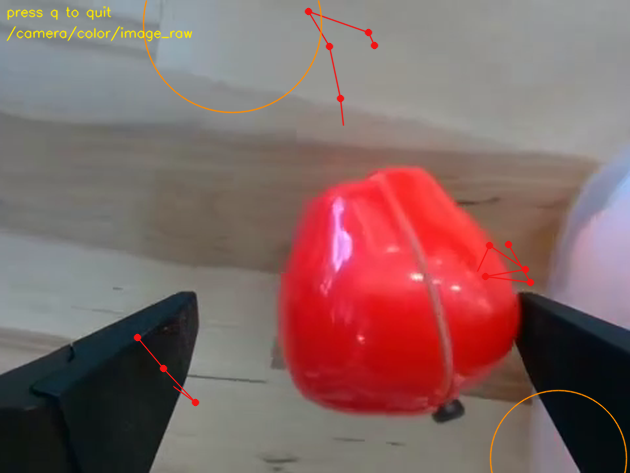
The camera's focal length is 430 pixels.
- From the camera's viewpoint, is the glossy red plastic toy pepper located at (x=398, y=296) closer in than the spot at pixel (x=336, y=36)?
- yes
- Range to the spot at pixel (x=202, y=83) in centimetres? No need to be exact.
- Estimated at 12 centimeters.
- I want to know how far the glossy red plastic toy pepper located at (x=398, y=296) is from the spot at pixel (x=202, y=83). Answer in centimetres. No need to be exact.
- Somewhere around 8 centimeters.
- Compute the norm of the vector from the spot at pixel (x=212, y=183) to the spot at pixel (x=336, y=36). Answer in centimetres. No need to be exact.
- About 6 centimeters, straight-line.
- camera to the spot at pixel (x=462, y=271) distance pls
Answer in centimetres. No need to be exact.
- That's 9 centimeters.
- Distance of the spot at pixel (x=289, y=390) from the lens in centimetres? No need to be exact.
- About 15 centimeters from the camera.
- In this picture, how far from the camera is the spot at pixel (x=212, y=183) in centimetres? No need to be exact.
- Estimated at 13 centimeters.
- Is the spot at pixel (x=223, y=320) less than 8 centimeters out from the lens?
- no
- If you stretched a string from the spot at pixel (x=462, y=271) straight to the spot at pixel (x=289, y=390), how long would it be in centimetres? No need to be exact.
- They're about 8 centimeters apart.
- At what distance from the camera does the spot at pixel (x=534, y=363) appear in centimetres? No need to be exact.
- The camera is 10 centimeters from the spot at pixel (x=534, y=363).
